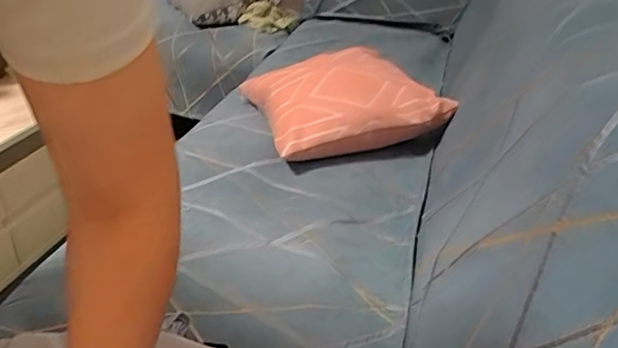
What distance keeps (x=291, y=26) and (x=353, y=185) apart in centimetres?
117.4

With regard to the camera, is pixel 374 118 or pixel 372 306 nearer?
pixel 372 306

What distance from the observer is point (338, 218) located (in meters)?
0.942

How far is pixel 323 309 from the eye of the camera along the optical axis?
0.759 meters

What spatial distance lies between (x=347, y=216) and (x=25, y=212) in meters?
0.745

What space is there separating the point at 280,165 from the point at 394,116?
26.1 cm

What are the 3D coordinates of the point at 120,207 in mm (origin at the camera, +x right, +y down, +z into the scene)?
(-123, 22, 352)

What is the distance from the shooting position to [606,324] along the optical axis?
33.9 centimetres

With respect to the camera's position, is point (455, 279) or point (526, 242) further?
point (455, 279)

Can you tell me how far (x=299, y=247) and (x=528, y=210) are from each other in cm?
43.4

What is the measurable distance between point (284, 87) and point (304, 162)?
198 mm

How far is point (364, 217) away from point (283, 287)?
21.7 centimetres

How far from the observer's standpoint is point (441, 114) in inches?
44.20

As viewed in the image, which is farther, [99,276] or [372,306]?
[372,306]

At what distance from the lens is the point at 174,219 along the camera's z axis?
0.377 metres

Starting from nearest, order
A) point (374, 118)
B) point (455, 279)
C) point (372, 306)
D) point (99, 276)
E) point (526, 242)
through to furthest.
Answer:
point (99, 276), point (526, 242), point (455, 279), point (372, 306), point (374, 118)

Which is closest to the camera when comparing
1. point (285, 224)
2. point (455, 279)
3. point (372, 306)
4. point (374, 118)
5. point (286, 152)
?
point (455, 279)

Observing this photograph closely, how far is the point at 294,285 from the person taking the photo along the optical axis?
80.7cm

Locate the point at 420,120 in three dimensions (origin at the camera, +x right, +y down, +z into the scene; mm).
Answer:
(229, -109, 1112)

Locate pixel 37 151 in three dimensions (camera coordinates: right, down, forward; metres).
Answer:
(-0.569, -0.047, 1.130)

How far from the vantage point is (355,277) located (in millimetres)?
817

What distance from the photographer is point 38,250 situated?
1.217m

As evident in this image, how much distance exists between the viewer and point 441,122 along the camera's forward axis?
3.779ft
